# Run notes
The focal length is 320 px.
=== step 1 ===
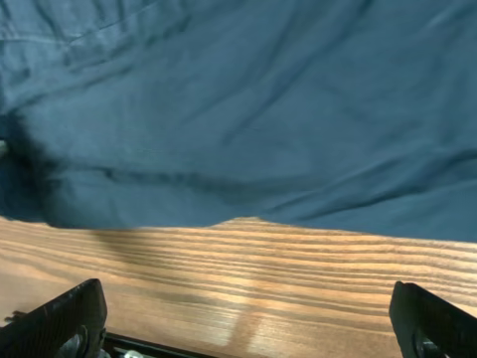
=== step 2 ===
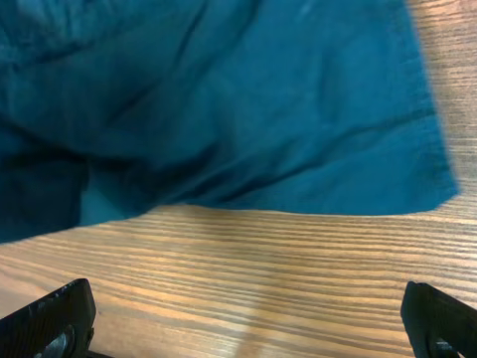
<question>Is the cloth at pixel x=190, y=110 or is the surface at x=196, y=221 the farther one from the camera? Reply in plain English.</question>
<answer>The surface at x=196, y=221 sits farther back.</answer>
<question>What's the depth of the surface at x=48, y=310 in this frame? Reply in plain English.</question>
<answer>It's roughly 3.0 in from the lens.</answer>
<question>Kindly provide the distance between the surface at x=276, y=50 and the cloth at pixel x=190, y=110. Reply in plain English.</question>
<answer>They're about 3.3 in apart.</answer>
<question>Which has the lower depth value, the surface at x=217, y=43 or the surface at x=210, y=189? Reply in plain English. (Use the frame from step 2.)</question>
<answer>The surface at x=217, y=43, it seems.</answer>
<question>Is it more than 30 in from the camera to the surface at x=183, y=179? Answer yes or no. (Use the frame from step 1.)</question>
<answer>No.</answer>
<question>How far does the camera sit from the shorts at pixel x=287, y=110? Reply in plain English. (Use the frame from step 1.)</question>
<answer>That's 8.7 in.</answer>
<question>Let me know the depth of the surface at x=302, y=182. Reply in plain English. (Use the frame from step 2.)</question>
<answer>About 9.4 in.</answer>
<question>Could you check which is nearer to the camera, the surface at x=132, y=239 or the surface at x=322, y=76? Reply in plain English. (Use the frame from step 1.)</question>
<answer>The surface at x=322, y=76 is nearer.</answer>
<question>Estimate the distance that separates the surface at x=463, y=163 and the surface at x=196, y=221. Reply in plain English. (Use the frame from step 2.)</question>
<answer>They're about 8.4 in apart.</answer>
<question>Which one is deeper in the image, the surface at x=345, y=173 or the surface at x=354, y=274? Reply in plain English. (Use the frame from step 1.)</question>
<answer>The surface at x=354, y=274 is deeper.</answer>
